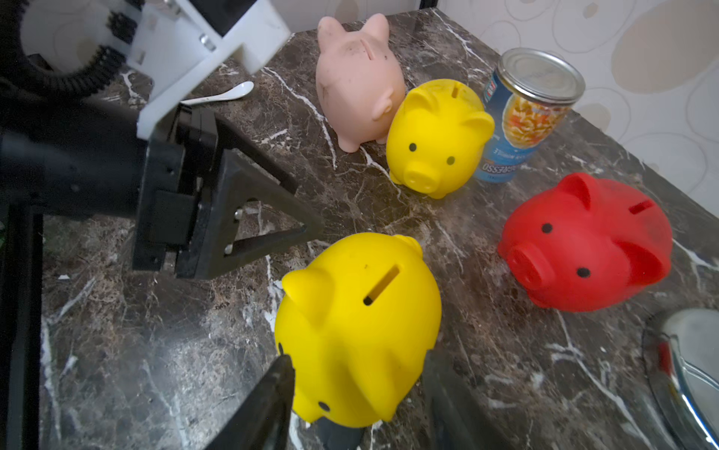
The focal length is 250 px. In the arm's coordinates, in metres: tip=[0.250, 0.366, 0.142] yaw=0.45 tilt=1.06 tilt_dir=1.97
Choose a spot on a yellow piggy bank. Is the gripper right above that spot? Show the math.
Yellow piggy bank: pixel (360, 308)
Going straight down, the gripper lands at: (354, 374)
Error right in the picture ≈ 0.002 m
Error up in the picture ≈ 0.028 m
Picture right, in the arm's axes = (cos(yaw), sin(yaw)) = (cos(0.45), sin(0.45)) = (0.900, 0.435)
Picture up, in the arm's axes = (-sin(yaw), cos(yaw)) = (-0.435, 0.900)
Move = error right · picture right + error up · picture up = 0.002 · (0.900, 0.435) + 0.028 · (-0.435, 0.900) = (-0.010, 0.026) m
Target = tip + move = (0.250, 0.366) + (-0.010, 0.026) = (0.240, 0.392) m
Length of the move = √((-0.010)² + 0.026²) = 0.028 m
Lined up (within 0.02 m)? 0.028 ≥ 0.02, so no
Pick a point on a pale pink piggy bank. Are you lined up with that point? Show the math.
Pale pink piggy bank: pixel (360, 81)
Going straight down, the gripper lands at: (354, 374)
Error right in the picture ≈ 0.003 m
Error up in the picture ≈ 0.244 m
Picture right, in the arm's axes = (cos(yaw), sin(yaw)) = (cos(0.45), sin(0.45)) = (0.900, 0.435)
Picture up, in the arm's axes = (-sin(yaw), cos(yaw)) = (-0.435, 0.900)
Move = error right · picture right + error up · picture up = 0.003 · (0.900, 0.435) + 0.244 · (-0.435, 0.900) = (-0.103, 0.221) m
Target = tip + move = (0.250, 0.366) + (-0.103, 0.221) = (0.147, 0.587) m
Length of the move = √((-0.103)² + 0.221²) = 0.244 m
Lined up (within 0.02 m)? 0.244 ≥ 0.02, so no
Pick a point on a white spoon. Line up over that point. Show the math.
White spoon: pixel (243, 88)
Going straight down, the gripper lands at: (354, 374)
Error right in the picture ≈ -0.156 m
Error up in the picture ≈ 0.334 m
Picture right, in the arm's axes = (cos(yaw), sin(yaw)) = (cos(0.45), sin(0.45)) = (0.900, 0.435)
Picture up, in the arm's axes = (-sin(yaw), cos(yaw)) = (-0.435, 0.900)
Move = error right · picture right + error up · picture up = -0.156 · (0.900, 0.435) + 0.334 · (-0.435, 0.900) = (-0.286, 0.233) m
Target = tip + move = (0.250, 0.366) + (-0.286, 0.233) = (-0.036, 0.599) m
Length of the move = √((-0.286)² + 0.233²) = 0.369 m
Lined up already (within 0.02 m)? 0.369 ≥ 0.02, so no
